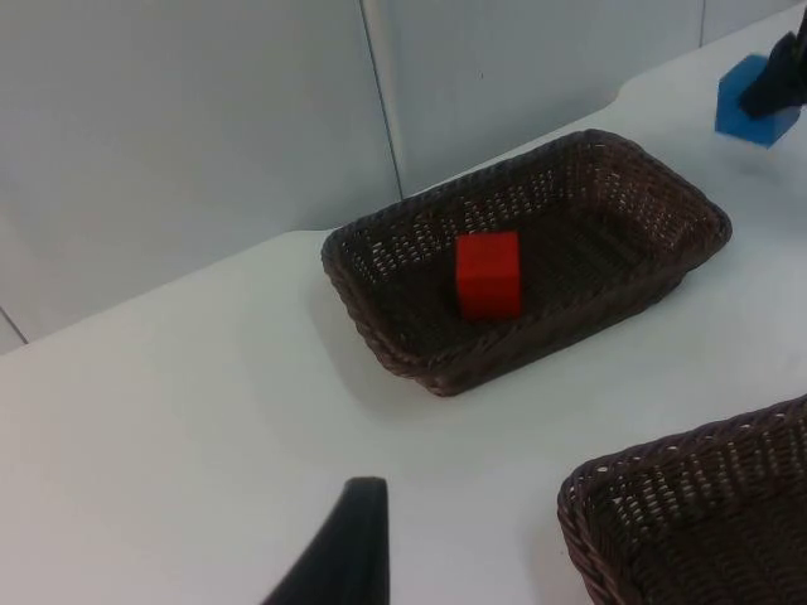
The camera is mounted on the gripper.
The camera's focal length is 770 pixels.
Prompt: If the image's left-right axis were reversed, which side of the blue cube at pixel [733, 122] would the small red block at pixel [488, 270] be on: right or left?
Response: right

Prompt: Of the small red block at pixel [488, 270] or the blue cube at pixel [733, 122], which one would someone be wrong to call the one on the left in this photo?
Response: the blue cube

